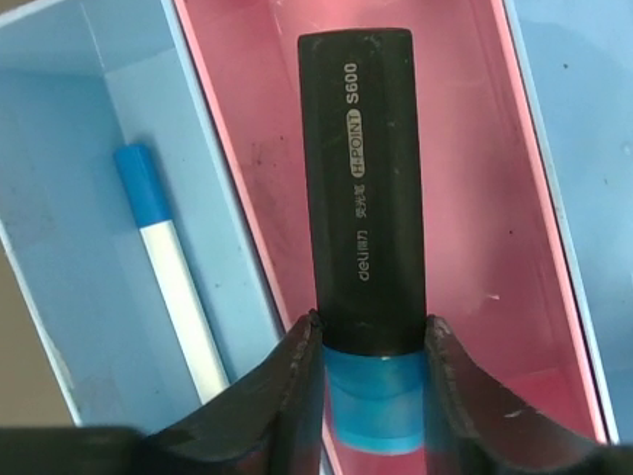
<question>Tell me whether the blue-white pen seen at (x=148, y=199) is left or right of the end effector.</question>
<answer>left</answer>
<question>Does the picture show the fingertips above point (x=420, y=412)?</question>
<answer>yes</answer>
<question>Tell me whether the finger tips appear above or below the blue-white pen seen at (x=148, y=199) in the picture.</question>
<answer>below</answer>
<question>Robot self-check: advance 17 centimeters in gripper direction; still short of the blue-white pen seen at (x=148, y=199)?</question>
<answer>no</answer>
